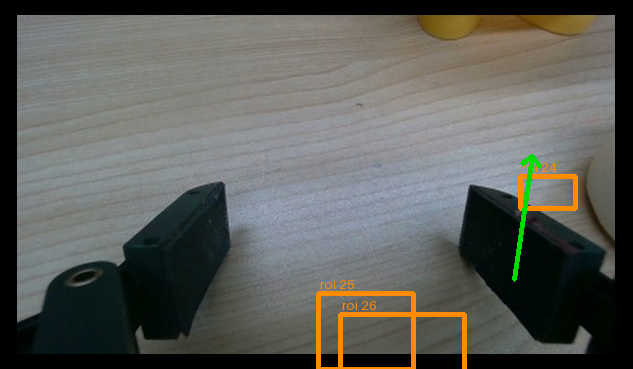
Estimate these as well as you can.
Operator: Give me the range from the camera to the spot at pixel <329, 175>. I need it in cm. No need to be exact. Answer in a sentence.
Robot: The depth is 12 cm.
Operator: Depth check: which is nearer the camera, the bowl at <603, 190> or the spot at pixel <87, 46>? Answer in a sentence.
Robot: The bowl at <603, 190> is closest.
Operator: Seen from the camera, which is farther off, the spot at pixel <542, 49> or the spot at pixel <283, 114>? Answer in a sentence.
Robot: It would be the spot at pixel <542, 49>.
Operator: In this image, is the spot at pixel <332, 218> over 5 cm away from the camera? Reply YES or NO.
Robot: YES
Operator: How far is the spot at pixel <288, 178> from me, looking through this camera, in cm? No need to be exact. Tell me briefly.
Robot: Approximately 11 cm.
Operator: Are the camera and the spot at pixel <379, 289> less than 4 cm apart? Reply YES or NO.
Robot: NO
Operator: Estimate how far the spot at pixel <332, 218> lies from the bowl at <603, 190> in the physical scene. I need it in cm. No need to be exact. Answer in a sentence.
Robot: My estimate is 9 cm.
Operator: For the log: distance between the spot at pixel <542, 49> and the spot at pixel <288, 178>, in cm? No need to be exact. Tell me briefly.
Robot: Roughly 14 cm in a straight line.
